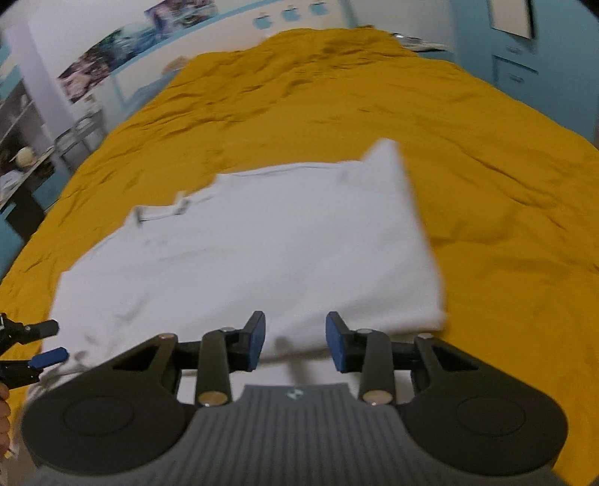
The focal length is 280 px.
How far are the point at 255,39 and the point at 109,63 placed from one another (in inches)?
41.83

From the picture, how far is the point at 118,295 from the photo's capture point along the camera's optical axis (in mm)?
301

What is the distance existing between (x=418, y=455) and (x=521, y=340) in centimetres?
16.8

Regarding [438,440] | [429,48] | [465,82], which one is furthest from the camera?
[429,48]

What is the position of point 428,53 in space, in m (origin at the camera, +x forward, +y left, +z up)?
(1.051, -0.683, 1.027)

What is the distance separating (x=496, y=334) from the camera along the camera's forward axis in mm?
151

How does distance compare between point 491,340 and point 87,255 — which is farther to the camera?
point 87,255

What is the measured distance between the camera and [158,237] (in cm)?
36.1

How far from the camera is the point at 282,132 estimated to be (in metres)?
0.486

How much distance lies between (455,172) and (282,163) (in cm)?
24.1

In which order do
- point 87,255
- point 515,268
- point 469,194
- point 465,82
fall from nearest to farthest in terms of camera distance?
point 515,268 < point 469,194 < point 87,255 < point 465,82

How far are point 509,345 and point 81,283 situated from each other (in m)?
0.533

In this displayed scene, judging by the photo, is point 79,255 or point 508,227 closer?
point 508,227

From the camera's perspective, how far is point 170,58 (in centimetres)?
132.4

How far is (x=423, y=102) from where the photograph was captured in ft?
1.424

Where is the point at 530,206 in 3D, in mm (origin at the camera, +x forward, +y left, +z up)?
(214, -246, 48)

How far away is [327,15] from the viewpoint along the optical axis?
3.861 feet

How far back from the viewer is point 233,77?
1.031 m

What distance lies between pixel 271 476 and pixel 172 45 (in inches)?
77.86

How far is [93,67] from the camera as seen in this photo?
1268 millimetres

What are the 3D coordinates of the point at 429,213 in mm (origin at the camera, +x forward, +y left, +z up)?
(251, -131, 38)

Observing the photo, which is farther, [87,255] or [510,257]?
[87,255]

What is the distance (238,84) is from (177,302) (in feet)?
3.461
